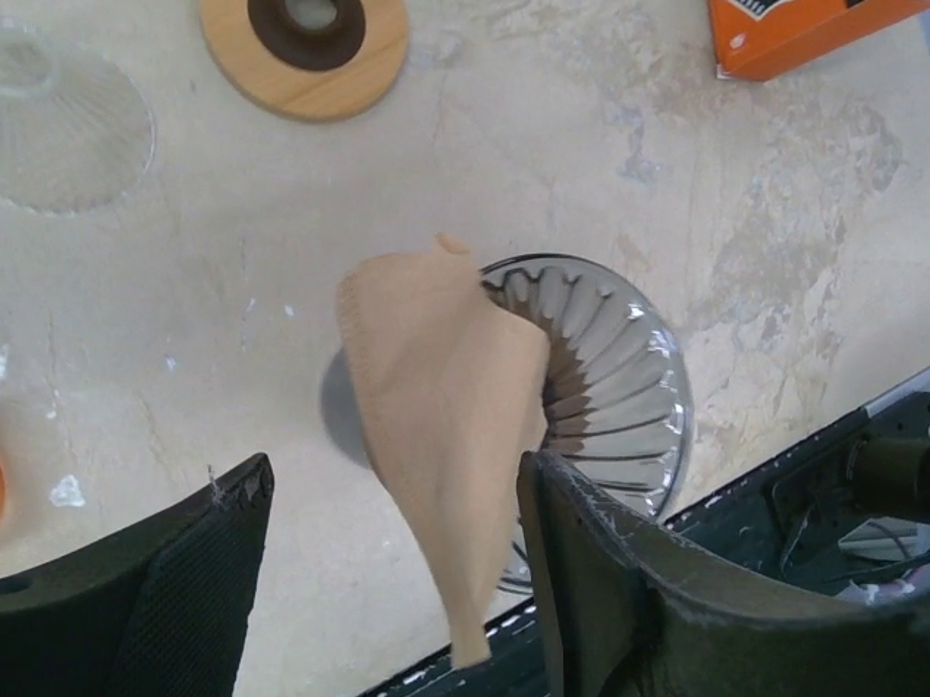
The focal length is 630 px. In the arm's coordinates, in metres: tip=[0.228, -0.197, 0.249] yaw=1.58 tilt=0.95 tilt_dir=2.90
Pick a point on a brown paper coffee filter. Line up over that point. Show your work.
Brown paper coffee filter: at (446, 358)
Going straight down, the gripper lands at: (407, 464)
Offset right in the picture ≈ 0.017 m
Offset up in the picture ≈ 0.027 m
Picture right, in the arm's axes = (cos(yaw), sin(yaw)) = (cos(1.58), sin(1.58)) = (-0.009, 1.000)
Picture up, in the arm's axes = (-sin(yaw), cos(yaw)) = (-1.000, -0.009)
Move = offset right × picture right + offset up × picture up = 0.017 × (-0.009, 1.000) + 0.027 × (-1.000, -0.009) = (-0.027, 0.017) m
Target = tip + move = (0.228, -0.197) + (-0.027, 0.017) = (0.201, -0.180) m
Distance to move = √((-0.027)² + 0.017²) = 0.032 m
Lined up to begin with (within 0.02 m)? 0.032 ≥ 0.02, so no
